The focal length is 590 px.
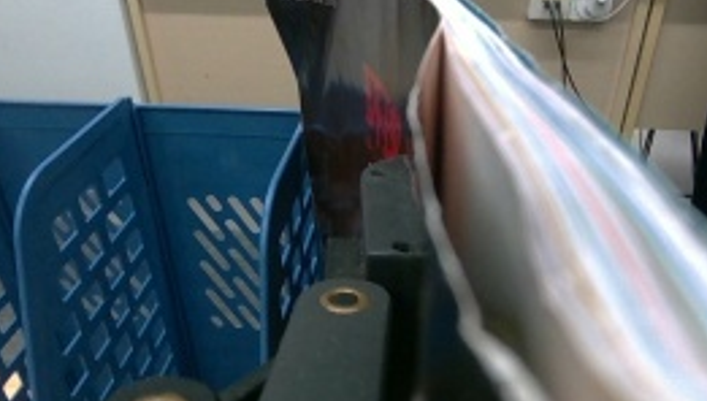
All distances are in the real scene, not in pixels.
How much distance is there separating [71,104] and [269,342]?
0.490ft

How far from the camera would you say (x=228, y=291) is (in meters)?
0.31

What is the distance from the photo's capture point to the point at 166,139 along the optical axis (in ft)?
0.87

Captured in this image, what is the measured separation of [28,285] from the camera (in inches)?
7.84

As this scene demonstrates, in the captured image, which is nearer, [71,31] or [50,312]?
[50,312]

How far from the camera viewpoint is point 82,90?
1.47 metres

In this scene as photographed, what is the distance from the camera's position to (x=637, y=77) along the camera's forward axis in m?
1.30

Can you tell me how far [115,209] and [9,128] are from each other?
6.8 cm

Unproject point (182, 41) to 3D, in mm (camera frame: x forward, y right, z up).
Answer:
(1386, -403, 376)

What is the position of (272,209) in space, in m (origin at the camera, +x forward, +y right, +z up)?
(0.186, -0.025, -0.003)

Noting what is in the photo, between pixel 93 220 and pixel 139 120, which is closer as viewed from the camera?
pixel 93 220

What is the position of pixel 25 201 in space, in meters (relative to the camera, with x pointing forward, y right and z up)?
(0.194, -0.106, 0.000)

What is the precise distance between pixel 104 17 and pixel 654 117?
1312 millimetres

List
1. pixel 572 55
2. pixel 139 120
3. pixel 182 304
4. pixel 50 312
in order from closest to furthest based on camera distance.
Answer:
1. pixel 50 312
2. pixel 139 120
3. pixel 182 304
4. pixel 572 55

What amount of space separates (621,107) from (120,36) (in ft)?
3.90

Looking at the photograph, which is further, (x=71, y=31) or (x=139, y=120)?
(x=71, y=31)

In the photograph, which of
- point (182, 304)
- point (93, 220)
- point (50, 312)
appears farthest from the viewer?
point (182, 304)

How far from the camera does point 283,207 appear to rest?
20.1cm

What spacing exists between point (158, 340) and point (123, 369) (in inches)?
1.32

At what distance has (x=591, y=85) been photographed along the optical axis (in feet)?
4.32

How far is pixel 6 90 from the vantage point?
4.892ft

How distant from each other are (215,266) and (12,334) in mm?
114

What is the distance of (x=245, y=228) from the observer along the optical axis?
0.29m
